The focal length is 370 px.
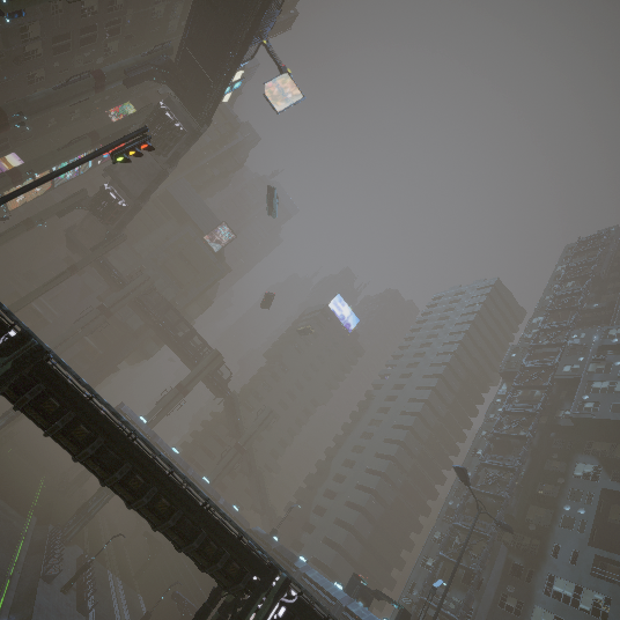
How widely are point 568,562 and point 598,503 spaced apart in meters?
6.48

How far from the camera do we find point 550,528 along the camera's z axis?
118ft

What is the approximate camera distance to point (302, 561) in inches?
1336

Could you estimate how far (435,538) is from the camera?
42525 mm

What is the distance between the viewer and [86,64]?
41.1 m

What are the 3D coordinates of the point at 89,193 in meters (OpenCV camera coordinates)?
(-47.62, -24.87, 79.23)

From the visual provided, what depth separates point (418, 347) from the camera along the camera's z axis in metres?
79.3

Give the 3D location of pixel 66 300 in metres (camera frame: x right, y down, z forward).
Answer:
(-44.39, -1.66, 66.10)

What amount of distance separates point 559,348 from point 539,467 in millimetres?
20147

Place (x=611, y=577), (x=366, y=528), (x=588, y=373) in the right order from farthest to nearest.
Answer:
(x=366, y=528)
(x=588, y=373)
(x=611, y=577)

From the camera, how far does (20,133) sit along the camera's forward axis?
4010 cm

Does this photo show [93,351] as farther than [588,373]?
Yes

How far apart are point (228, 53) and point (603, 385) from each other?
50.7m

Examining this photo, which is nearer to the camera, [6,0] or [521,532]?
[6,0]

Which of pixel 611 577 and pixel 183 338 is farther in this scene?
pixel 183 338

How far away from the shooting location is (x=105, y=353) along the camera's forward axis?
64.9 m

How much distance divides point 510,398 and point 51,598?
2064 inches

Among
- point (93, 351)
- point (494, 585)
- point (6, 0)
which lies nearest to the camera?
point (6, 0)

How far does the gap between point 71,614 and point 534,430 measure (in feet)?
159

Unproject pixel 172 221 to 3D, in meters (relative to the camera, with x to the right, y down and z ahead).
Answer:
(-29.71, -18.90, 79.63)

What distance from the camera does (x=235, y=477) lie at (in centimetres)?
7293

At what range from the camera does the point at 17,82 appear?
36.3 meters

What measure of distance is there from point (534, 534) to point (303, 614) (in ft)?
105
